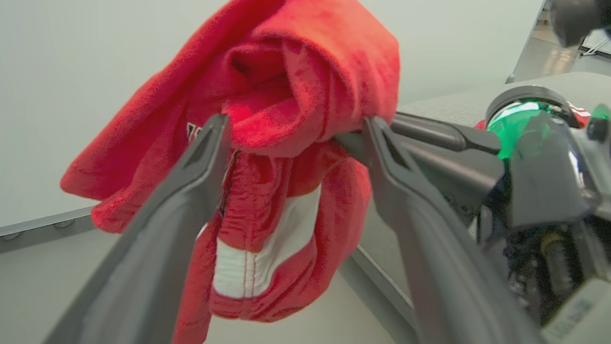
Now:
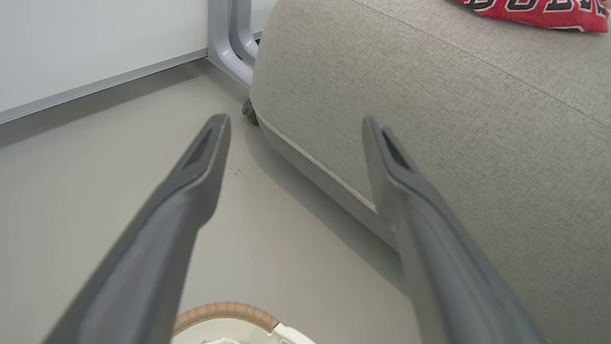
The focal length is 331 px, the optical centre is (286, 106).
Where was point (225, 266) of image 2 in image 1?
[294, 339]
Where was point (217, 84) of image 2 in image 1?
hidden
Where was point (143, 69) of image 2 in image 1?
hidden
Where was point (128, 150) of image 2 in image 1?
hidden
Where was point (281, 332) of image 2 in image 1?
out of view
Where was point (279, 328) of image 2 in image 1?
out of view
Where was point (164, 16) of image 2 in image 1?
hidden
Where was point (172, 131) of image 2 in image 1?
hidden
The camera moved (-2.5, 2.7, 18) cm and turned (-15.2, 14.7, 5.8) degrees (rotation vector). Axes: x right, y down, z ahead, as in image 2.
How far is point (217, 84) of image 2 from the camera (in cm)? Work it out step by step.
Match in image 1: hidden, so can't triangulate
Depth: about 71.6 cm
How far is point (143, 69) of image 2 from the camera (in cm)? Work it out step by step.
Match in image 1: hidden, so can't triangulate
Depth: about 59.9 cm
